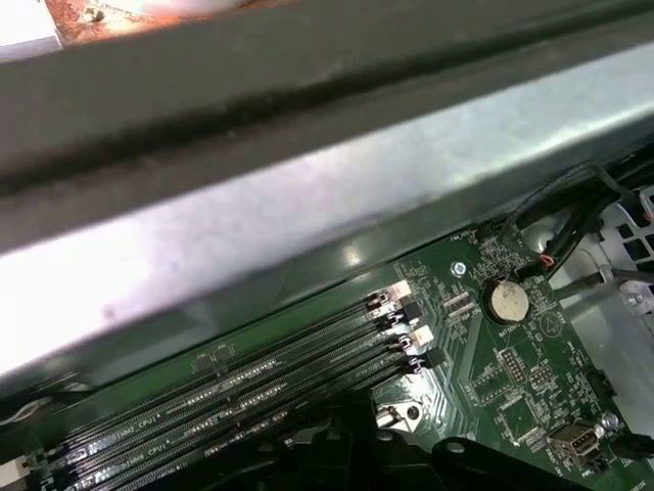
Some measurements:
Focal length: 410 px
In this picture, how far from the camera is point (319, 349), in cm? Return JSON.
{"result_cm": 17.2}
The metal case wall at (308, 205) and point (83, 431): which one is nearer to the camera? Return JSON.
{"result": "metal case wall at (308, 205)"}
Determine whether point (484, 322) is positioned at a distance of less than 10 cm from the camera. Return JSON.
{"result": false}
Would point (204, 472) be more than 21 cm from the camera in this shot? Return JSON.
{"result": false}
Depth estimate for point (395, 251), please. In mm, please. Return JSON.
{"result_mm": 178}
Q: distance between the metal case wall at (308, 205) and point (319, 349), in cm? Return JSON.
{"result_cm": 15.1}
